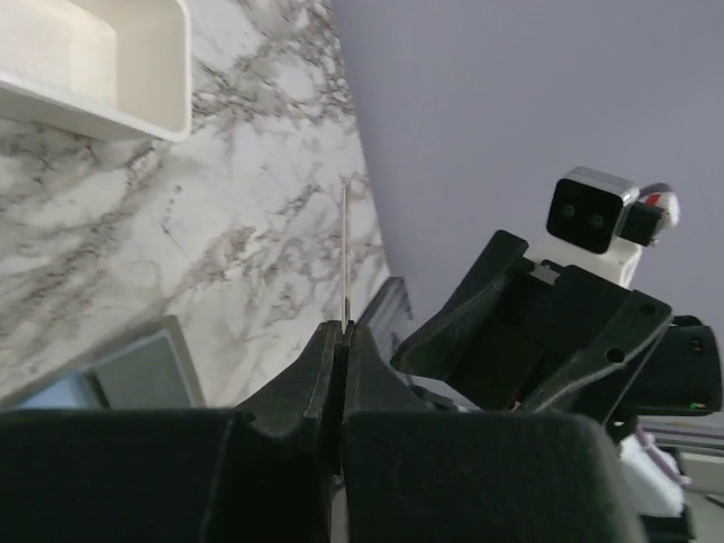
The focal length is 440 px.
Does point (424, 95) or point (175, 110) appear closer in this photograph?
point (175, 110)

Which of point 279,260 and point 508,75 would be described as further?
point 508,75

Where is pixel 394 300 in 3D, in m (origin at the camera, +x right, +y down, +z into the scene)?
(0.049, 0.040, 0.764)

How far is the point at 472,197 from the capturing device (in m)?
0.676

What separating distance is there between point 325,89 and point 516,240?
41.3cm

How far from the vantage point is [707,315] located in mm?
643

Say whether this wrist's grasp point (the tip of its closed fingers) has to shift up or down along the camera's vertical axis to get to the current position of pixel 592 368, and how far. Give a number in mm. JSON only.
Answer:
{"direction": "down", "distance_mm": 24}

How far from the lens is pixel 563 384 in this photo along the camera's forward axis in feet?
0.660

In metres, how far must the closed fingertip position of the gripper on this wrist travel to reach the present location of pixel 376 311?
0.551

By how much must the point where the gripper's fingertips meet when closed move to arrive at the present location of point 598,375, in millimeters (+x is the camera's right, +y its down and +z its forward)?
(116, 27, 58)

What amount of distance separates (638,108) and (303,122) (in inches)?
16.29

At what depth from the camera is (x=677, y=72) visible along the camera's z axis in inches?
20.20

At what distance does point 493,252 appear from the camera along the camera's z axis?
26.7cm

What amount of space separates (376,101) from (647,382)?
521mm

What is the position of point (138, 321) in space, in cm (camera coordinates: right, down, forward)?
(-16.6, 3.3, 32.2)

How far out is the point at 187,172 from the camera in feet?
1.206

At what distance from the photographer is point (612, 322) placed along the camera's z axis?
0.736 feet

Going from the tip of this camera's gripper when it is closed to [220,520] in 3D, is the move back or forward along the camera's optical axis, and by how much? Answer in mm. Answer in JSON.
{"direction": "back", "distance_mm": 115}

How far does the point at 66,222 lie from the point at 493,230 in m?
0.569

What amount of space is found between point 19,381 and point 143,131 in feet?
0.527

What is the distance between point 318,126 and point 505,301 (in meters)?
0.395

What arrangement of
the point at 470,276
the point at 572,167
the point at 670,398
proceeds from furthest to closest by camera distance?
the point at 572,167, the point at 670,398, the point at 470,276

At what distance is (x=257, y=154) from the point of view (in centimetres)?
45.1

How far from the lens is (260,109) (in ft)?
1.505

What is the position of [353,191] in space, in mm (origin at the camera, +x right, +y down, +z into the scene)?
(-18, -125, 653)

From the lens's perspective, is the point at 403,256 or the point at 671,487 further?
the point at 403,256

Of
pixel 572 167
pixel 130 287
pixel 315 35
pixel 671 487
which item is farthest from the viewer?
pixel 572 167
